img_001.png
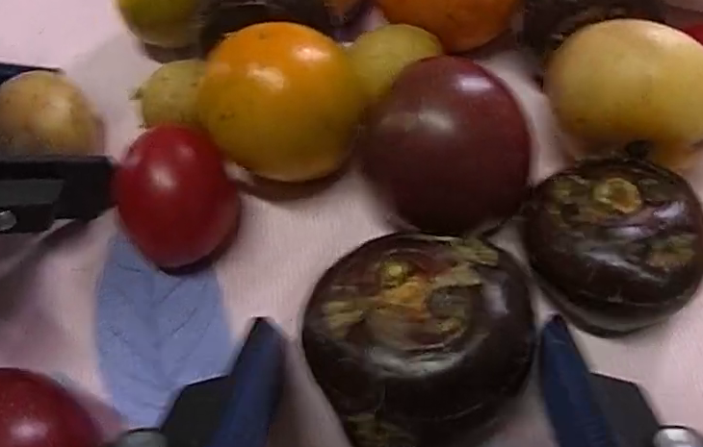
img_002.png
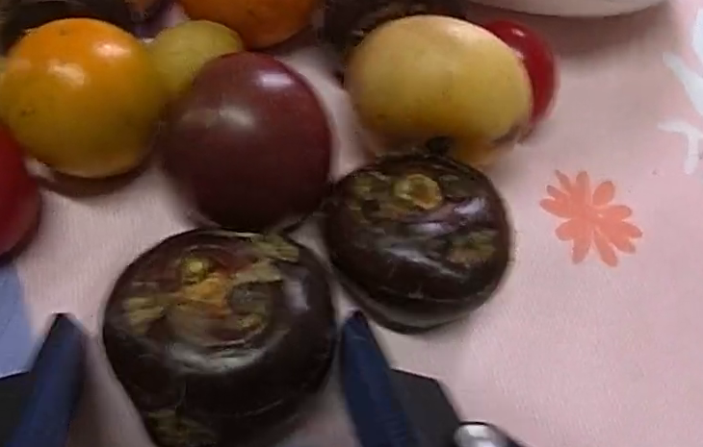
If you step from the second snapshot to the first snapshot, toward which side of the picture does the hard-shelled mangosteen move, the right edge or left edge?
right edge
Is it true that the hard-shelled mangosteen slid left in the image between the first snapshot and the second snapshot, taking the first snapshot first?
yes
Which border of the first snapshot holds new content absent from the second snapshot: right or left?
left
